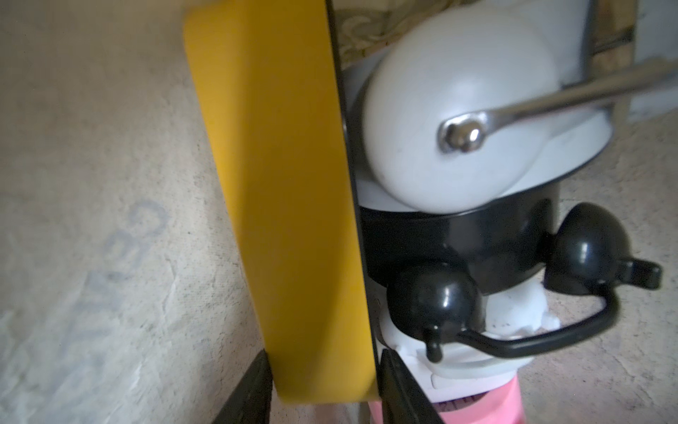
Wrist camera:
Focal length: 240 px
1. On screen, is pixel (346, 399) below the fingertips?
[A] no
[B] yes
[B]
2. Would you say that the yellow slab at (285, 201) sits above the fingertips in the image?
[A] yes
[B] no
[A]
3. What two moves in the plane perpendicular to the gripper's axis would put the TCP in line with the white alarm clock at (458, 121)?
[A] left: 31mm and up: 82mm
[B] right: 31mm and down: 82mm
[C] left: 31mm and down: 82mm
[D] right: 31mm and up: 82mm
[D]
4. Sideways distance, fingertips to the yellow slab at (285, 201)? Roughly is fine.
Left: 14mm.
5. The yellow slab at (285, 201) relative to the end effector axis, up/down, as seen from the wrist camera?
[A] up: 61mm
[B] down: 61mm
[A]
